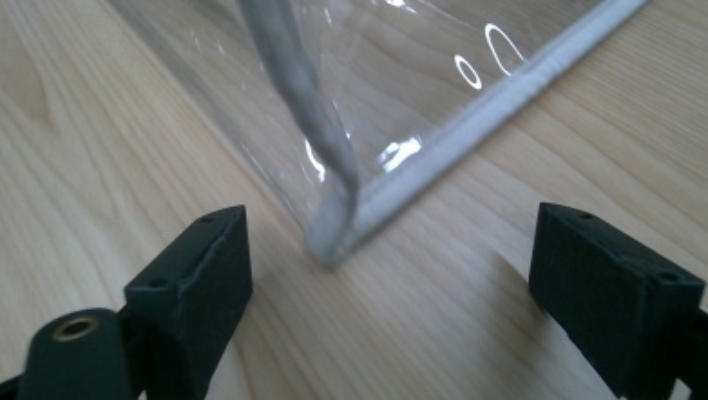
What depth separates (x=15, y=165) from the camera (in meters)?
0.12

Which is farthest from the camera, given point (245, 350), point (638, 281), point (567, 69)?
point (567, 69)

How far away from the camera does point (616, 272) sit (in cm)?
6.4

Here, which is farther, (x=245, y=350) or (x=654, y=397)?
(x=245, y=350)

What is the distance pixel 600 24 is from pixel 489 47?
0.169 ft

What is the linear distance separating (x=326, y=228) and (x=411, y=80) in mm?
68

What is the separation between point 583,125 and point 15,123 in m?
0.20

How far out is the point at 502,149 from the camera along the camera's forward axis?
0.430 ft

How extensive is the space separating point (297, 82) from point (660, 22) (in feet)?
0.51

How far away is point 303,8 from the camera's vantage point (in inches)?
6.41

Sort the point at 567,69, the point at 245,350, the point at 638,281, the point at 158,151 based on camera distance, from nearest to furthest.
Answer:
the point at 638,281
the point at 245,350
the point at 158,151
the point at 567,69

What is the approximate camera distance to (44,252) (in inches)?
4.34

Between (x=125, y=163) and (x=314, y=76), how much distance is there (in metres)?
0.07

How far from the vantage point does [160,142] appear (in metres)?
0.13

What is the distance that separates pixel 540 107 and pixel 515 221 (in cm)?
5.0

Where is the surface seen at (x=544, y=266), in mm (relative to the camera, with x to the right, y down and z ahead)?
(42, 15, 85)

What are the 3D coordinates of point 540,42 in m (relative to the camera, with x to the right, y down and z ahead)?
(0.076, -0.064, 0.158)

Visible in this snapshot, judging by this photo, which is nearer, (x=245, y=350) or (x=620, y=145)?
(x=245, y=350)

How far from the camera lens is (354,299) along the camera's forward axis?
0.11m

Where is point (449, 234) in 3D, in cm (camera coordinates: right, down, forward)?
(2.8, 1.0, 11.6)

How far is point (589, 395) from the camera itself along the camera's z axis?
95 mm

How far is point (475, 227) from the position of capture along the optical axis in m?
0.12
